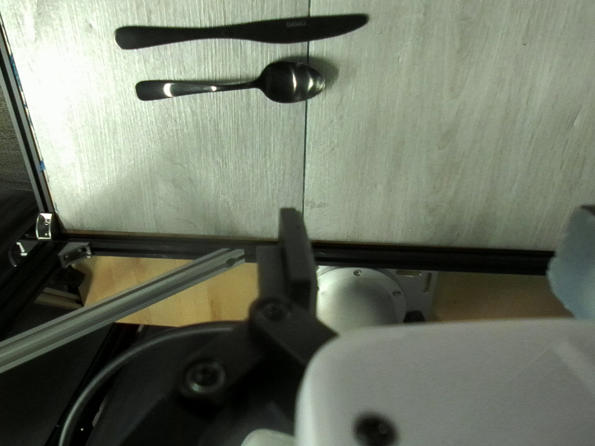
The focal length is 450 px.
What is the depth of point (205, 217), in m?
0.538
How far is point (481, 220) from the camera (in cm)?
48.8
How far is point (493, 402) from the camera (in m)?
0.069
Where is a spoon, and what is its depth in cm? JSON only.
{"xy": [289, 81], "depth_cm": 42.3}
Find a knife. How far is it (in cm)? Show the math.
Pixel: (295, 30)
Edges: (115, 39), (361, 26)
Span in the image = sqrt((361 - 115)^2 + (39 - 26)^2) = 246 px
Real span ≈ 23.7 cm
Depth = focal length * real span / span in the image = 450 * 23.7 / 246 = 43.4 cm
